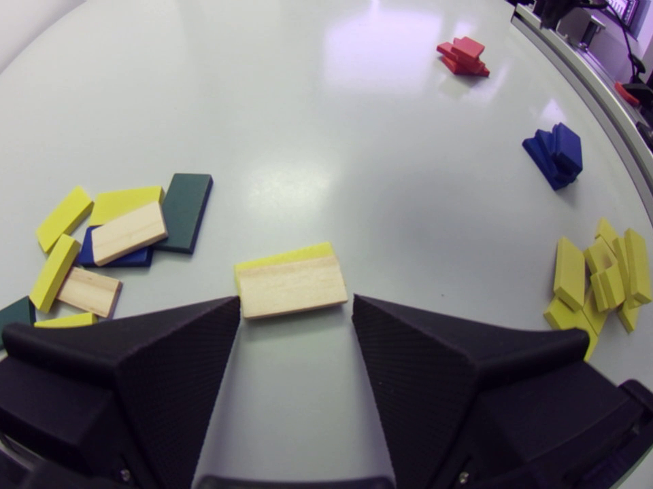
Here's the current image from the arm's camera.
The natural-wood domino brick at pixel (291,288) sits 12 centimetres from the camera.
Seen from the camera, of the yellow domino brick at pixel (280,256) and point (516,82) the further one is point (516,82).
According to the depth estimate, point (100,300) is 11 centimetres from the camera.
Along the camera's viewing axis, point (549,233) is 15 centimetres out.
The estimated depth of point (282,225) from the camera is 14 centimetres.
